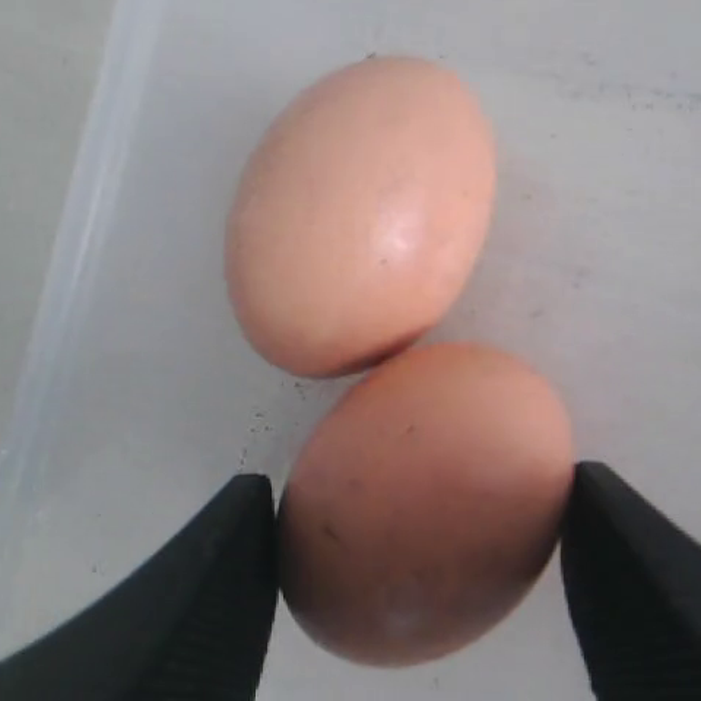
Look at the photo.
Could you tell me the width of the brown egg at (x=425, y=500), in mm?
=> The width of the brown egg at (x=425, y=500) is 38 millimetres.
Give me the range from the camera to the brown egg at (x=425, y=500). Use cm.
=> In camera coordinates, the brown egg at (x=425, y=500) has a depth of 9.6 centimetres.
